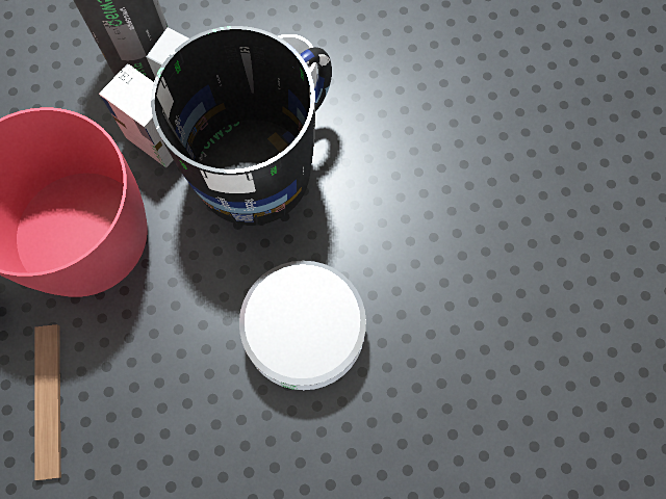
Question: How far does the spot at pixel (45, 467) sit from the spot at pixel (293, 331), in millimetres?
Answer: 190 mm

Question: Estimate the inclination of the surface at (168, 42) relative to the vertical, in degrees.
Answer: 90°

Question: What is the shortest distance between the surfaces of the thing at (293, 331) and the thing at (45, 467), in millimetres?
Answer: 130 mm

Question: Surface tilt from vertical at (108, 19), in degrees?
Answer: 0°

